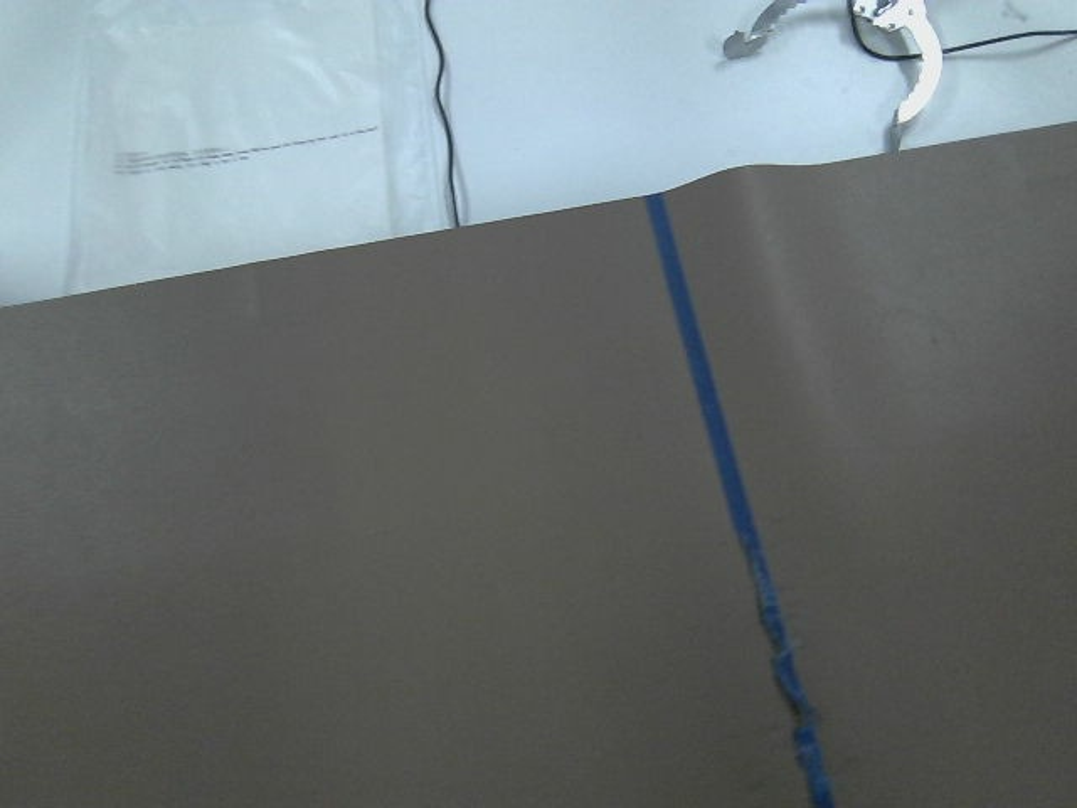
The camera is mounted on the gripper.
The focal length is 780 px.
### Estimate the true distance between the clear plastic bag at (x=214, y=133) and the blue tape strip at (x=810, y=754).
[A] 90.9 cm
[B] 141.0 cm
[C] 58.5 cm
[C] 58.5 cm

